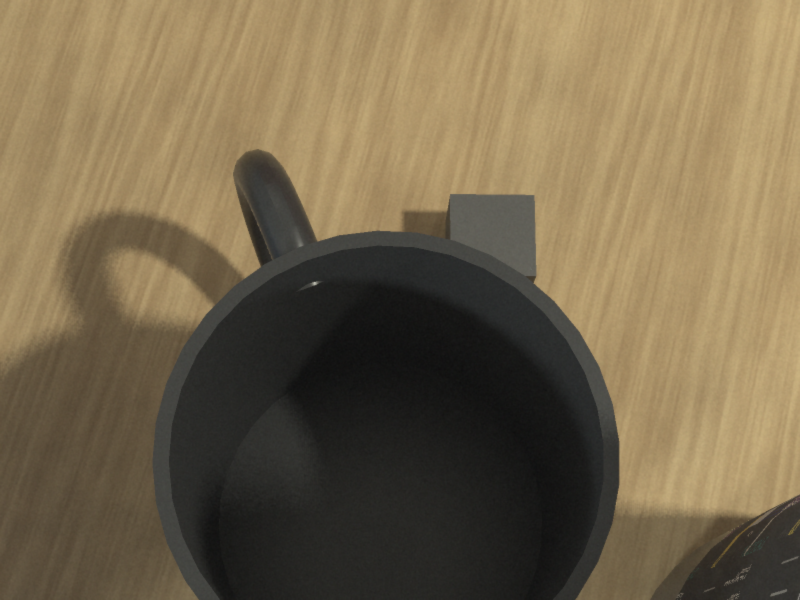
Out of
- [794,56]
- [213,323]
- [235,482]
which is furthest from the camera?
[794,56]

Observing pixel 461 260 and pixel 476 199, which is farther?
pixel 476 199

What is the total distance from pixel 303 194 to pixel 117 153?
0.167 ft

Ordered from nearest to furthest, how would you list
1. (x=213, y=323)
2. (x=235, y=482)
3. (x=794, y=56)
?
(x=213, y=323), (x=235, y=482), (x=794, y=56)

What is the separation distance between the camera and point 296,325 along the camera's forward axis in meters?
0.33

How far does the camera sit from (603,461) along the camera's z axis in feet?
0.91

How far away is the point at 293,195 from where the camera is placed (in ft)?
1.00

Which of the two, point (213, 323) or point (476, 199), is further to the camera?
point (476, 199)

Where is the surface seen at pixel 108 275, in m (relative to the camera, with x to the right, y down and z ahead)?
(-0.076, -0.006, 0.390)

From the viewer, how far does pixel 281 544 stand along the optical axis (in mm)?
368

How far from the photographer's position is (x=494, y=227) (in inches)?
14.70

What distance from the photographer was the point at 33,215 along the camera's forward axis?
1.292 feet

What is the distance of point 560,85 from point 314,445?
11.9 cm

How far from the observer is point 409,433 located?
1.235ft

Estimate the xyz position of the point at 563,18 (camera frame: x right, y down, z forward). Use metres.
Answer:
(0.045, -0.078, 0.413)

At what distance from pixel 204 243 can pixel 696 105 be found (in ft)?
0.45

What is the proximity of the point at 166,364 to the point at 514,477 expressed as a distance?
9.3 cm

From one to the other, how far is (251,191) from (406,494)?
0.10 metres

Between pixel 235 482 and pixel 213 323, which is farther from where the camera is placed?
pixel 235 482

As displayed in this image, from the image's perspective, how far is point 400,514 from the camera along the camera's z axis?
37.1 centimetres

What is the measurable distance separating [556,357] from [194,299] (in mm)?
126

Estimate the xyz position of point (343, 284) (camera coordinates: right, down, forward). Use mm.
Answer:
(-12, -3, 309)

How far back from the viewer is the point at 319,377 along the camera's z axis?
0.38m
